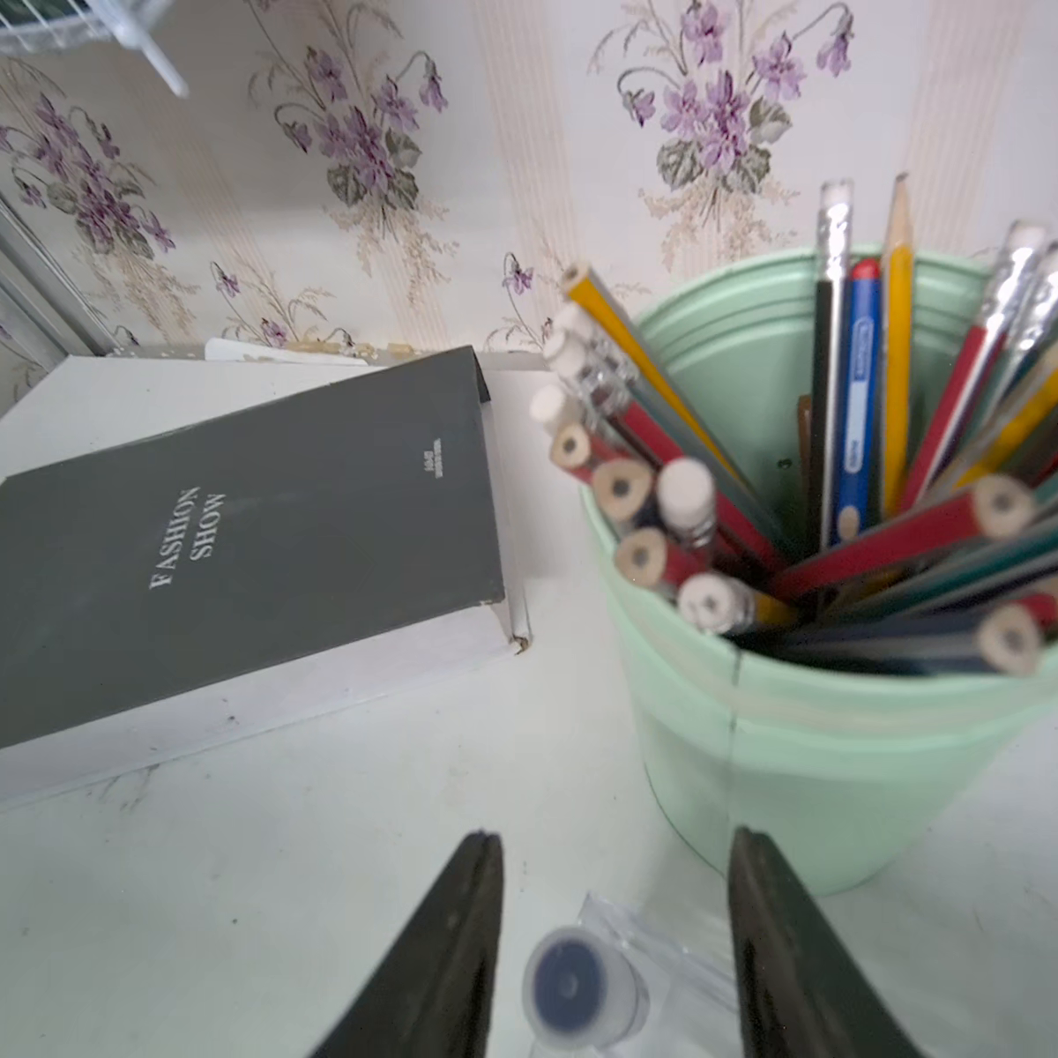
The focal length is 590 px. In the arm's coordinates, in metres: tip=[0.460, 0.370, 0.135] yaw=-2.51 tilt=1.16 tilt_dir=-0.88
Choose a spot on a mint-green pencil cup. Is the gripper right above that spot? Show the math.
Mint-green pencil cup: pixel (808, 778)
Spot straight below the gripper: (666, 958)
Gap right in the image: about 0.033 m
Gap up in the image: about 0.012 m
Image right, in the arm's axes = (cos(yaw), sin(yaw)) = (cos(-2.51), sin(-2.51)) = (-0.807, -0.590)
Image up, in the arm's axes = (-sin(yaw), cos(yaw)) = (0.590, -0.807)
Move = gap right * image right + gap up * image up = 0.033 * (-0.807, -0.590) + 0.012 * (0.590, -0.807) = (-0.020, -0.029) m
New position = tip + move = (0.460, 0.370) + (-0.020, -0.029) = (0.440, 0.341) m
Length of the move = sqrt((-0.020)^2 + (-0.029)^2) = 0.035 m
Lined up (within 0.02 m)? 0.035 >= 0.02, so no
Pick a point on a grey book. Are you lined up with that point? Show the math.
Grey book: pixel (192, 567)
Spot straight below the gripper: (666, 958)
Gap right in the image: about -0.199 m
Gap up in the image: about 0.132 m
Image right, in the arm's axes = (cos(yaw), sin(yaw)) = (cos(-2.51), sin(-2.51)) = (-0.807, -0.590)
Image up, in the arm's axes = (-sin(yaw), cos(yaw)) = (0.590, -0.807)
Move = gap right * image right + gap up * image up = -0.199 * (-0.807, -0.590) + 0.132 * (0.590, -0.807) = (0.238, 0.011) m
New position = tip + move = (0.460, 0.370) + (0.238, 0.011) = (0.698, 0.381) m
Length of the move = sqrt(0.238^2 + 0.011^2) = 0.238 m
Lined up (within 0.02 m)? 0.238 >= 0.02, so no
